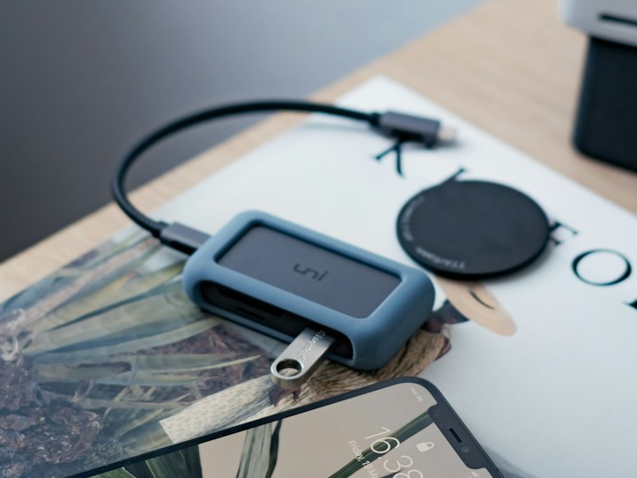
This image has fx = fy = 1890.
Input: Whats the length of the usb-c connector seen at [415, 130]
Output: 0.030 m or so.
Input: How wide is the usb-c connector seen at [415, 130] from the gripper's point of view?
Output: I'd say 0.010 m.
Input: What's the z-distance of the usb-c connector seen at [415, 130] from the camera?
Output: 0.678 m, roughly.
